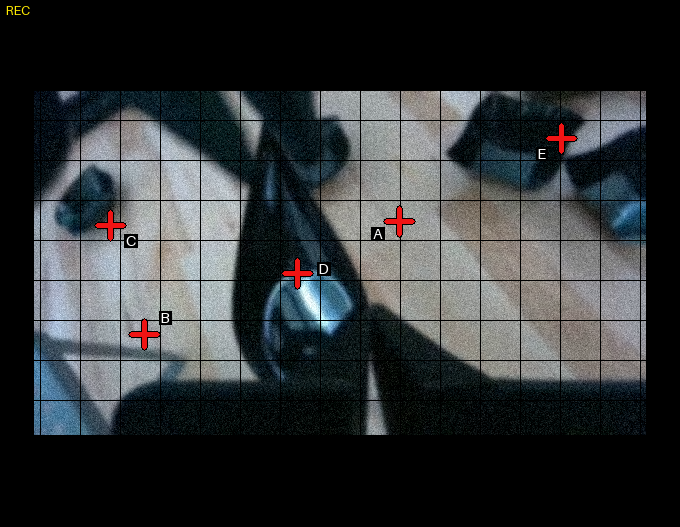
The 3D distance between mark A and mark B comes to 11.7 inches.
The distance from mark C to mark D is 16.2 inches.
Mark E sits 10.7 inches from the camera.
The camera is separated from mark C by 16.0 inches.
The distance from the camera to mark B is 13.2 inches.
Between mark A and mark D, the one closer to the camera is mark D.
